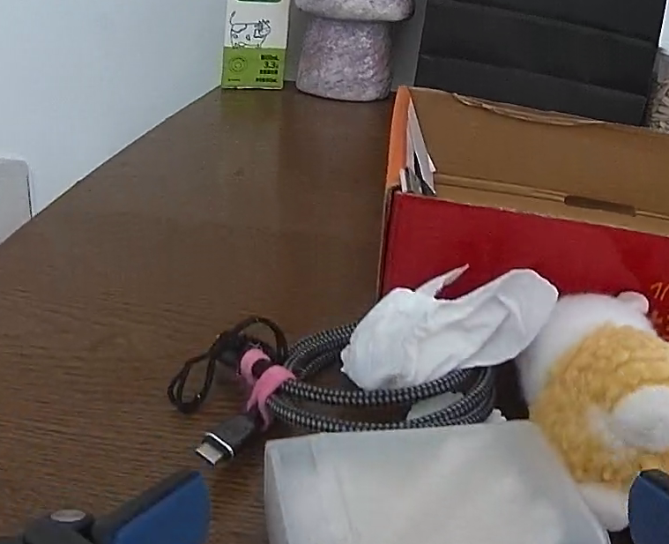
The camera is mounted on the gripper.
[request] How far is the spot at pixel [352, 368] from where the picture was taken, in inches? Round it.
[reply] 9 in
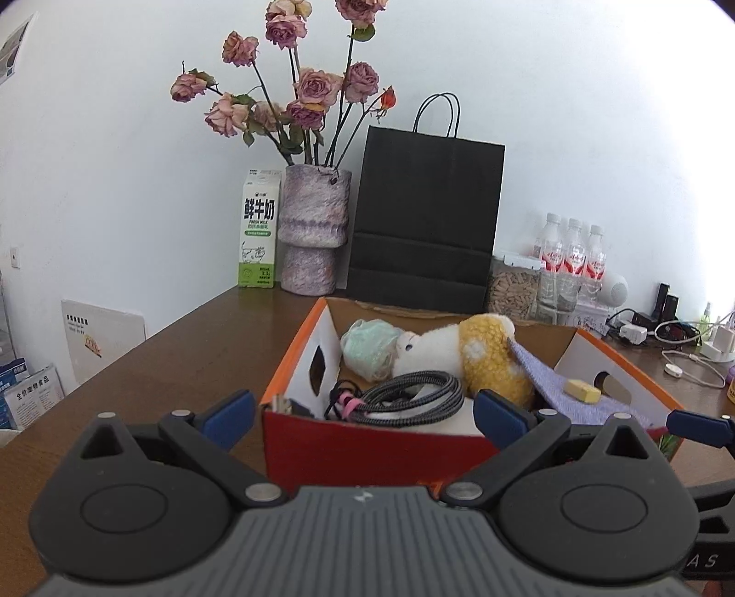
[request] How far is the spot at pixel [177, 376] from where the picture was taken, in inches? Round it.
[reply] 12 in
